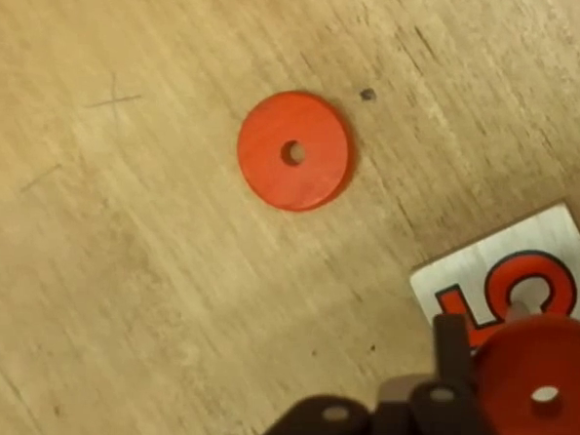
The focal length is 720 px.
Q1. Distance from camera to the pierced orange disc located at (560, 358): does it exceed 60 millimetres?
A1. yes

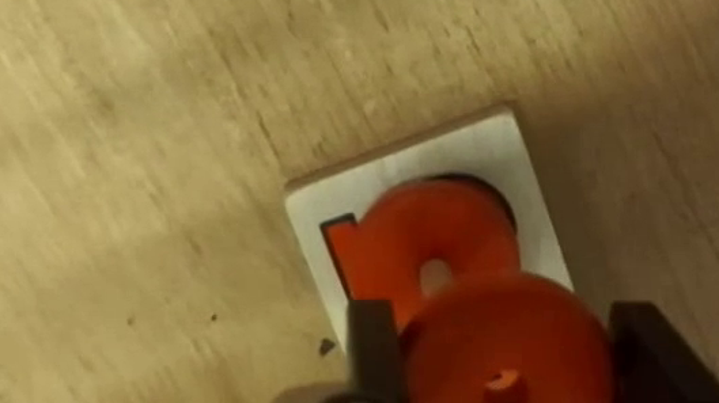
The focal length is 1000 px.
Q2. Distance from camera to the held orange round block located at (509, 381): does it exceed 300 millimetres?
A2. no

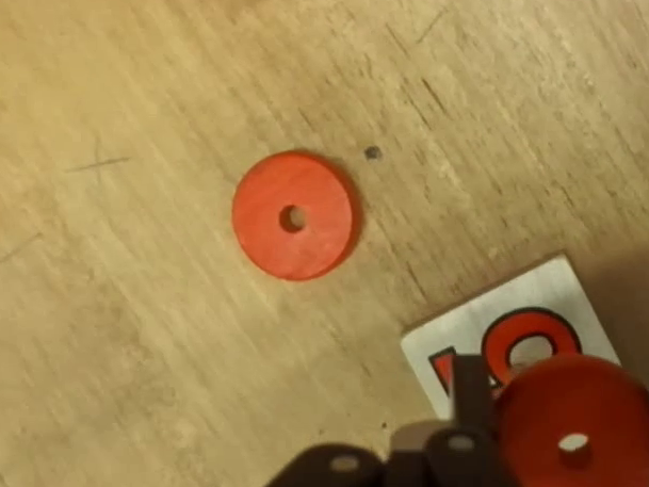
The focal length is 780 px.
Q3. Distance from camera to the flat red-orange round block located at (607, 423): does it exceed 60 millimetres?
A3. yes

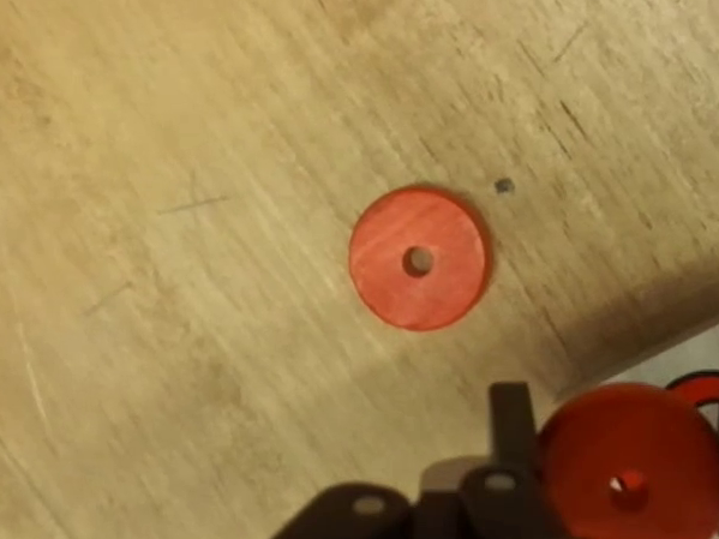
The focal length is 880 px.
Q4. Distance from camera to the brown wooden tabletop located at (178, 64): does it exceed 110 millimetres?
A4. yes

